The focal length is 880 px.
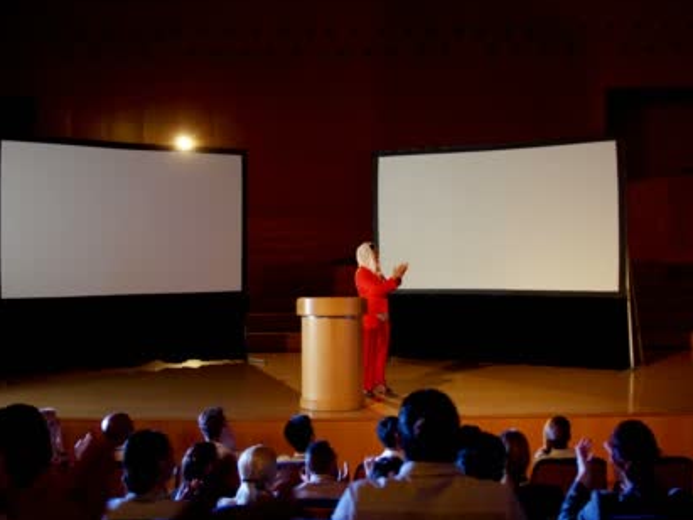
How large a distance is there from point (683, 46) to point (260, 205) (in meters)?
6.19

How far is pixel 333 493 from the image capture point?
3242 millimetres

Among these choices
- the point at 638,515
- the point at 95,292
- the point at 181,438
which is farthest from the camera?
the point at 95,292

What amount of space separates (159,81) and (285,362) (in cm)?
502

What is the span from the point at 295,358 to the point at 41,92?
17.5 feet

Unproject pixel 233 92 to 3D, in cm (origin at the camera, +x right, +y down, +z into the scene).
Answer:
(-159, -237, 1243)

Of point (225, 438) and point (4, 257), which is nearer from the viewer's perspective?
point (225, 438)

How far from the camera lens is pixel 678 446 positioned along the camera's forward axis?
5.93 meters

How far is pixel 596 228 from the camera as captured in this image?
27.5 feet

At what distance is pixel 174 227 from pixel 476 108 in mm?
5373

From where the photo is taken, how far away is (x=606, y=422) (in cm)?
591

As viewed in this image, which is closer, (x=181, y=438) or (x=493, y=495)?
(x=493, y=495)

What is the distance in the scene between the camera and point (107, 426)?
12.3 ft

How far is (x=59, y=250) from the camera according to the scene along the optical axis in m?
8.13

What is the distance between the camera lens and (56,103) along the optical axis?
39.1ft

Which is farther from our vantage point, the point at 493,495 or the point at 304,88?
the point at 304,88

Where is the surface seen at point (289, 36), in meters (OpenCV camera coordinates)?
(-0.80, -3.13, 12.36)

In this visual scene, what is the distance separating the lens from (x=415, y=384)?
25.9 ft

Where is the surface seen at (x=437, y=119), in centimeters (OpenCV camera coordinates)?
(128, -198, 1247)

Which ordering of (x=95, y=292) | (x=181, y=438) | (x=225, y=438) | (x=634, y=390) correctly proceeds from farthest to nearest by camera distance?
1. (x=95, y=292)
2. (x=634, y=390)
3. (x=181, y=438)
4. (x=225, y=438)

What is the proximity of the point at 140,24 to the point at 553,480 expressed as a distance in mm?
10058

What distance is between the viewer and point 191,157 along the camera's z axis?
29.3 feet

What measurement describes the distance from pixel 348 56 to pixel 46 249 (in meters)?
5.92
